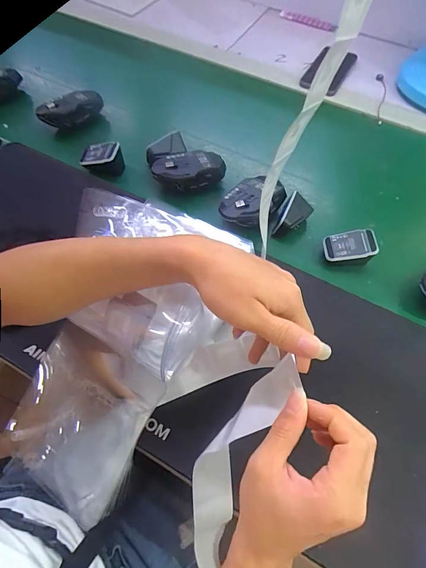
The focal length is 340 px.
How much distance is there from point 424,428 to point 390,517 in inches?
4.10

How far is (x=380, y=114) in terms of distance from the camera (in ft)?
2.110

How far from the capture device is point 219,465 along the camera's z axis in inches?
14.31

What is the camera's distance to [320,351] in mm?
239

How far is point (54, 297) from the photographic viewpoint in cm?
32.0

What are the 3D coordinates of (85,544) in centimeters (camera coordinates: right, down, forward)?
(-15.3, 31.3, 40.8)

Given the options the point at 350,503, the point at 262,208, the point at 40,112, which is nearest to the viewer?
the point at 350,503

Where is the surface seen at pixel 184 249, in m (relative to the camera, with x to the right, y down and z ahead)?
(-0.023, -0.027, 0.270)

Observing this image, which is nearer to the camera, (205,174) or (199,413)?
(199,413)

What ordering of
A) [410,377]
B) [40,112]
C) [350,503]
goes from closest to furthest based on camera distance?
[350,503] < [410,377] < [40,112]

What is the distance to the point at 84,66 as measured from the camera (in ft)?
3.210

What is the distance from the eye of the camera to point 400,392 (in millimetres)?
407

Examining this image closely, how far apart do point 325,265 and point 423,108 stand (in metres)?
0.418

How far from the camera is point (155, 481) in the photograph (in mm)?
485

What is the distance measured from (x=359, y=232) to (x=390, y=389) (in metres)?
0.214

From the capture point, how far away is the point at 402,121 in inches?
25.27

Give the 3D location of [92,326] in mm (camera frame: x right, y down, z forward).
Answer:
(-132, 47, 369)

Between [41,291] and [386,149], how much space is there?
654 mm

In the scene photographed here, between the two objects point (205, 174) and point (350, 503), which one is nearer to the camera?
point (350, 503)

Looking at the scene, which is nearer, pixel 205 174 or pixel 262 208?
pixel 262 208

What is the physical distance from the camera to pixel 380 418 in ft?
1.302

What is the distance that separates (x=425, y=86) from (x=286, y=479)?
2.406 feet

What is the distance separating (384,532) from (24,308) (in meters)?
0.432
